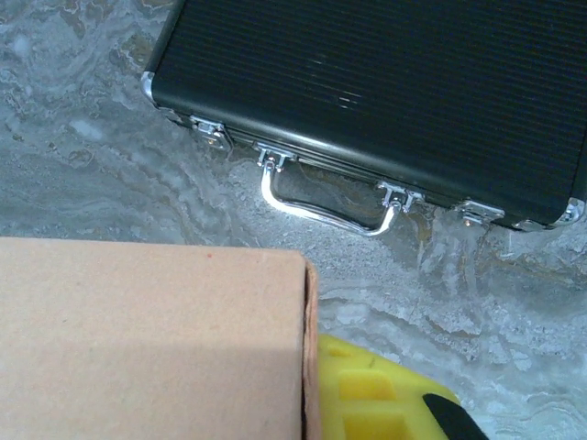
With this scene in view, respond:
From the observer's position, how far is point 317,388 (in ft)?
0.215

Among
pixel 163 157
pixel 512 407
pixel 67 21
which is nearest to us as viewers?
pixel 512 407

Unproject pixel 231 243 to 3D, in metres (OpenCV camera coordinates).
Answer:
(-0.050, 0.018, 0.285)

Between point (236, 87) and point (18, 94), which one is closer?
point (236, 87)

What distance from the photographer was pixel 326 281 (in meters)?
0.275

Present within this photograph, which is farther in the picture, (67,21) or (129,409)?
(67,21)

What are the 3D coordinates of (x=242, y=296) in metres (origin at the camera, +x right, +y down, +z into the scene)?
(-0.009, 0.014, 0.064)

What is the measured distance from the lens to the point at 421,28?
0.760ft

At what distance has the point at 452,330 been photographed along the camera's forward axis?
0.862 feet

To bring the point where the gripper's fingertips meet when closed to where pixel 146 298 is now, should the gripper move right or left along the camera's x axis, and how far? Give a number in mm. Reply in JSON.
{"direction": "left", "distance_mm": 26}

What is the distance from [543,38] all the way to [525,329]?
19.8cm

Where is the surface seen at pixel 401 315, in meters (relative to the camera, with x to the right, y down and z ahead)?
(0.080, 0.071, 0.267)

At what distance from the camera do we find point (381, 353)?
0.865 ft

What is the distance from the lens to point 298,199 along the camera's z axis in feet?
0.937

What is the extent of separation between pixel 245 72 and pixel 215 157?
3.27 inches

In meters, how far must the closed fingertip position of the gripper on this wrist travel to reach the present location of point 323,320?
0.183

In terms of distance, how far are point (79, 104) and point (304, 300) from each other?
0.336m

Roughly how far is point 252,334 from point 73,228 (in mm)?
296

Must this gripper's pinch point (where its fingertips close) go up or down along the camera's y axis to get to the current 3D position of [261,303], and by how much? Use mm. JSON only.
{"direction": "up", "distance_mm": 21}

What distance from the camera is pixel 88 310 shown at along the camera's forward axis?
0.193ft

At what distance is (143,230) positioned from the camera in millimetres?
292

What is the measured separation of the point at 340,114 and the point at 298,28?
67mm

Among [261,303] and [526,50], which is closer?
[261,303]

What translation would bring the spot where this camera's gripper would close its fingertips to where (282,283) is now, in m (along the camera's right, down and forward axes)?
(-0.003, -0.024, -0.027)

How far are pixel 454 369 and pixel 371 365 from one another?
0.224 meters

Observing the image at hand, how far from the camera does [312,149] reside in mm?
238

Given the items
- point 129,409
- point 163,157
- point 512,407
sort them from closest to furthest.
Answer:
point 129,409, point 512,407, point 163,157
